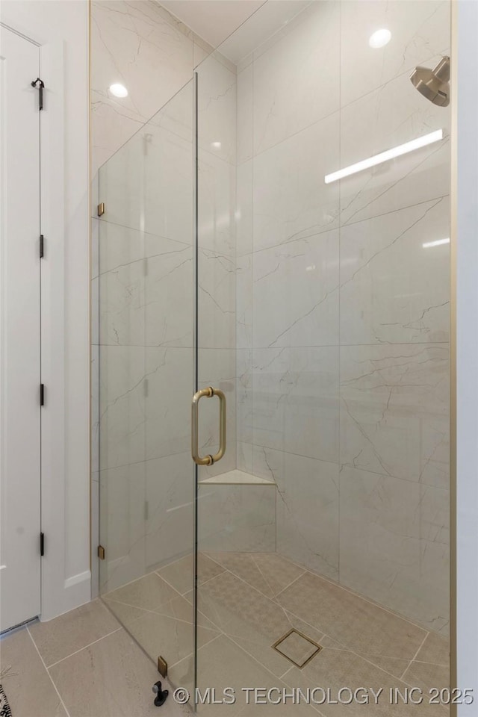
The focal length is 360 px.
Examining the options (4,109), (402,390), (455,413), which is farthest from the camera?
(4,109)

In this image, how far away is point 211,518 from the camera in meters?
1.00

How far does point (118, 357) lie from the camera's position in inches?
60.0

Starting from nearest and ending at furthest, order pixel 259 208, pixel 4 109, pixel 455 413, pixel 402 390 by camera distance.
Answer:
pixel 455 413
pixel 402 390
pixel 259 208
pixel 4 109

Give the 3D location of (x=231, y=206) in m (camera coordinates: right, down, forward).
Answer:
(-0.02, -0.44, 1.04)

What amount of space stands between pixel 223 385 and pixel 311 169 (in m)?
0.62

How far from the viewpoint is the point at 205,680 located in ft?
3.25

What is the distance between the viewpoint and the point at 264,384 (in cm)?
103

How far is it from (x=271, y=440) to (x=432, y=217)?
0.68 meters

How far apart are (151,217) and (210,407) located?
2.45 ft

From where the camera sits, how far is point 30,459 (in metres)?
1.45

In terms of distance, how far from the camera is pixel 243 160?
1058 millimetres

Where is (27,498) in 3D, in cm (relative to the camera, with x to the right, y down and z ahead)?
(-86, 57, 144)

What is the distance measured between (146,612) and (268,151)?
5.25 ft

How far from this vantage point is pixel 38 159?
4.79 ft

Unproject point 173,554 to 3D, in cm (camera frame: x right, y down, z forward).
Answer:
(-20, 61, 112)

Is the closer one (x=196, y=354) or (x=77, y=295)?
(x=196, y=354)

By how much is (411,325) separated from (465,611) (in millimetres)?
568

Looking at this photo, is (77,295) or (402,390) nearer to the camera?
(402,390)

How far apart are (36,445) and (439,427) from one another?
4.80 ft

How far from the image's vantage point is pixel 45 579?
1471 mm

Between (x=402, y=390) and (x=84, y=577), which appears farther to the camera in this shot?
(x=84, y=577)

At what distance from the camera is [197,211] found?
976mm
